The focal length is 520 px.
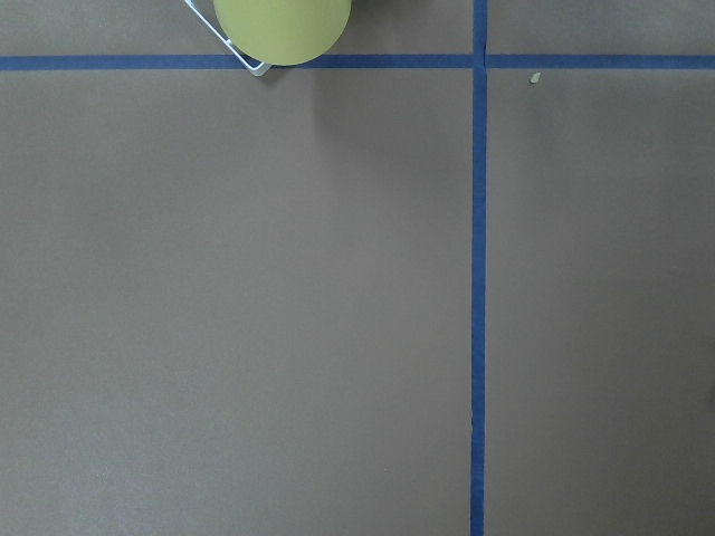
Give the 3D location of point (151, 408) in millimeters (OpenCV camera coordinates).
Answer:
(-151, 100, 380)

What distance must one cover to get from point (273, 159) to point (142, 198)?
0.10m

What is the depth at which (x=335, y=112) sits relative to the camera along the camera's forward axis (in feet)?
1.21

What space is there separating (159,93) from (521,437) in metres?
0.36

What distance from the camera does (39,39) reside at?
36.4 cm

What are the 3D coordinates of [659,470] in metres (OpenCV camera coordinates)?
(0.225, 0.149, 0.386)

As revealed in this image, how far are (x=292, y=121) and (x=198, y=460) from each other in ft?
0.84

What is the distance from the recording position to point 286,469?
0.38 meters

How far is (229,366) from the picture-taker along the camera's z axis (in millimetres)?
378

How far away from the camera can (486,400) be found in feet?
1.25

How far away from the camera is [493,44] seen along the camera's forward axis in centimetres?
36.8

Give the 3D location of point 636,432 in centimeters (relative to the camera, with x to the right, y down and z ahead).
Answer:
(20.6, 12.0, 38.4)

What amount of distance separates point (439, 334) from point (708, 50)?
0.28m

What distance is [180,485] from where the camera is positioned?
38.3 centimetres

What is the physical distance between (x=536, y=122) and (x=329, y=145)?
0.15 m

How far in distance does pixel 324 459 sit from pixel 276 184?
20.4 centimetres

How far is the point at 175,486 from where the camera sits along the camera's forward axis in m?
0.38

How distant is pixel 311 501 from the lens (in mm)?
385
